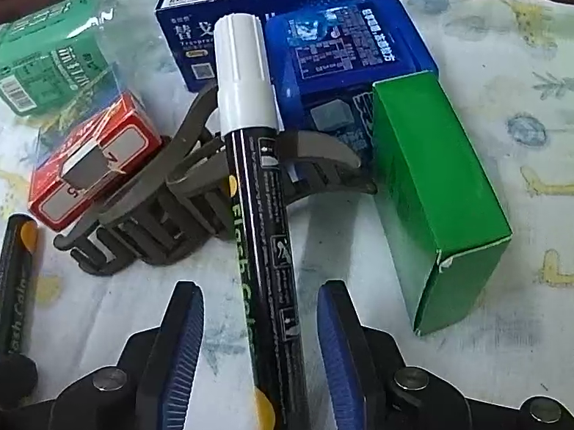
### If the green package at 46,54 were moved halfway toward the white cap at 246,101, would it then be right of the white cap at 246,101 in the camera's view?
no

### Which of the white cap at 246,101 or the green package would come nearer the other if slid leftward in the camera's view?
the white cap

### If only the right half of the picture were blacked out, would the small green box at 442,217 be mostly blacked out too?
yes

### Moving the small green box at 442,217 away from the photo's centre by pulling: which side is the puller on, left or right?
right

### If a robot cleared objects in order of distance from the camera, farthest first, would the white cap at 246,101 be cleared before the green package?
no

